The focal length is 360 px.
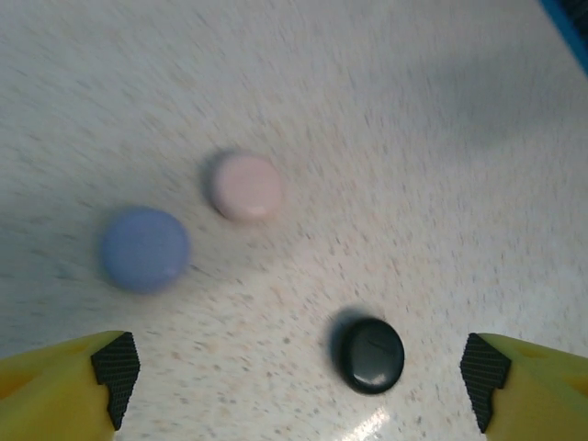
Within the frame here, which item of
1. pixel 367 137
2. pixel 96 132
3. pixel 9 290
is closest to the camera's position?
pixel 9 290

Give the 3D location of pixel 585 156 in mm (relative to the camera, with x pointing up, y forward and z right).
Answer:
(75, 419, 345)

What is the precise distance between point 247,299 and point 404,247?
13.4cm

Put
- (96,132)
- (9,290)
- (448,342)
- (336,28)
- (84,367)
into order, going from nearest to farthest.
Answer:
(84,367), (9,290), (96,132), (448,342), (336,28)

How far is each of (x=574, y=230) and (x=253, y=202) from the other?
348mm

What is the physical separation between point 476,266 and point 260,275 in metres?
0.192

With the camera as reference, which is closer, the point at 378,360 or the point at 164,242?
the point at 164,242

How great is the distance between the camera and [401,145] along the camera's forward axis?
31.9 centimetres

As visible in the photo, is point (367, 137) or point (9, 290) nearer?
point (9, 290)

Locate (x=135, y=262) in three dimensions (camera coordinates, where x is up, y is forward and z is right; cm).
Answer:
(-2.3, 19.5, -8.7)

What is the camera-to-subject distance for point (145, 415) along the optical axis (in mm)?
191

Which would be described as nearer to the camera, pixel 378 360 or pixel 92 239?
pixel 92 239

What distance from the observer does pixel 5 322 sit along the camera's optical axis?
7.19 inches

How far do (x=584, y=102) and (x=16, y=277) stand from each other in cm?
61.5

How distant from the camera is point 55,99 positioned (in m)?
0.226

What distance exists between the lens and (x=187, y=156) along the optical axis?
0.804 ft

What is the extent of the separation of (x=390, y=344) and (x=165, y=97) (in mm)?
230

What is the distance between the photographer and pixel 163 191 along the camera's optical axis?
23.2 cm

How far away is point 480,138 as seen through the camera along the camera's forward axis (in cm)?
36.1

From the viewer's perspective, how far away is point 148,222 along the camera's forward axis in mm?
203

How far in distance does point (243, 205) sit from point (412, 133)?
0.610 feet

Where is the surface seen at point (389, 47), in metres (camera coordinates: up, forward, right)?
(0.172, 0.355, 0.095)

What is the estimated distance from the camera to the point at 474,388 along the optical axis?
86 mm
